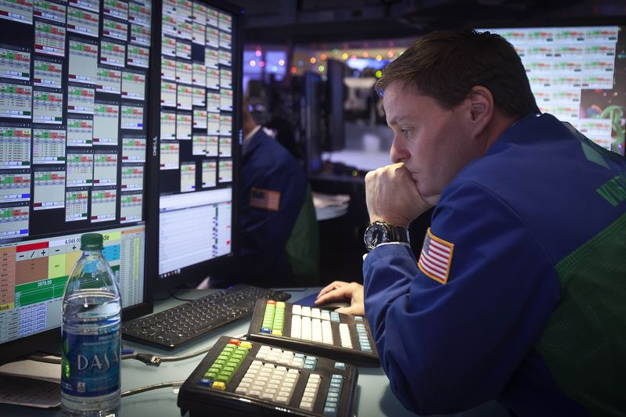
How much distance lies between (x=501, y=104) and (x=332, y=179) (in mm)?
3551

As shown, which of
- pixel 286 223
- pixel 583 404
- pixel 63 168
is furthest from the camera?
pixel 286 223

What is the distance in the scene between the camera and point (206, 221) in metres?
1.71

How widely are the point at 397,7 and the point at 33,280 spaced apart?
576cm

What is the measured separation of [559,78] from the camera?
2215 mm

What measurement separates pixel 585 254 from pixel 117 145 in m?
1.00

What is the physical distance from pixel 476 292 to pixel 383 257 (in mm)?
302

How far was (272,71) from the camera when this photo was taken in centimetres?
793

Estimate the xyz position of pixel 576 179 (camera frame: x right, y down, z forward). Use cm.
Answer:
(43, -5, 92)

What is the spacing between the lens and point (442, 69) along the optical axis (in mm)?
1093

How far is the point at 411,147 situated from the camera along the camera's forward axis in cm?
117

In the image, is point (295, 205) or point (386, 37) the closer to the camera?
point (295, 205)

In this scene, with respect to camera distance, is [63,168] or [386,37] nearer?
[63,168]

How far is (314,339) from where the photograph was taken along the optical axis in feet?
4.03

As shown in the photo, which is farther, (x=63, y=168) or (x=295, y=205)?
(x=295, y=205)

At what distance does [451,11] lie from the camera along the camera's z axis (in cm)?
562

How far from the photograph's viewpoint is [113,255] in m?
1.30

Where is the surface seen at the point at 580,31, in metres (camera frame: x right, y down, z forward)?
(1.04, -0.69, 2.19)

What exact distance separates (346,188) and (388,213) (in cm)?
328

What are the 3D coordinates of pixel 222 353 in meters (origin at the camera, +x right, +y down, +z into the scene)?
(-0.17, 0.28, 1.09)

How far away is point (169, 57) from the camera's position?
1572 mm

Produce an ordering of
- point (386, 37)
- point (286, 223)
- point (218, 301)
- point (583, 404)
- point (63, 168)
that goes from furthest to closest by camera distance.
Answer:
point (386, 37) → point (286, 223) → point (218, 301) → point (63, 168) → point (583, 404)

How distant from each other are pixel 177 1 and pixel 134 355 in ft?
3.20
